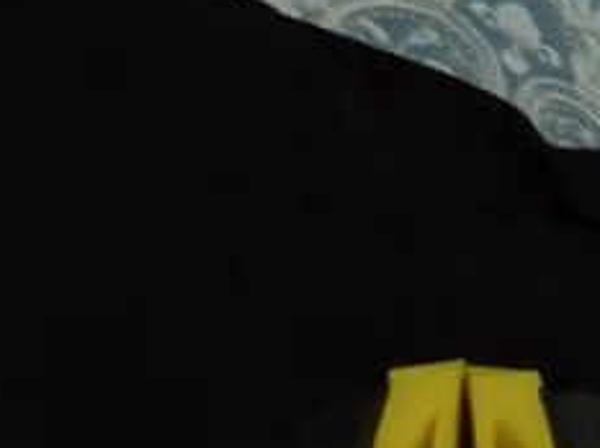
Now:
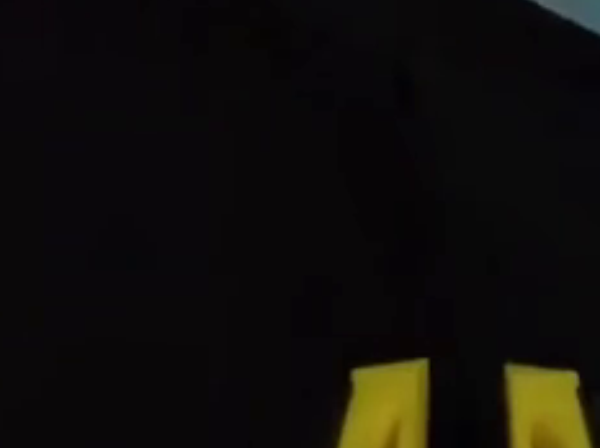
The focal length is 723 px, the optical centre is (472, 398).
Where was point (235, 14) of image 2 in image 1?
out of view
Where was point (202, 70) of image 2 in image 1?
out of view
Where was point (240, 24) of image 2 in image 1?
out of view
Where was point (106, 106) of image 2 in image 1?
out of view
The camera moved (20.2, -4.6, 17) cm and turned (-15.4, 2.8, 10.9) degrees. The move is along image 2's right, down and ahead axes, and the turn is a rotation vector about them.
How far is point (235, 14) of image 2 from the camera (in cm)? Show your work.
Match in image 1: out of view, so can't triangulate
Estimated depth ≈ 25.8 cm
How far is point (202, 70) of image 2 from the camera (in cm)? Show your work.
Match in image 1: out of view, so can't triangulate
Estimated depth ≈ 25.2 cm
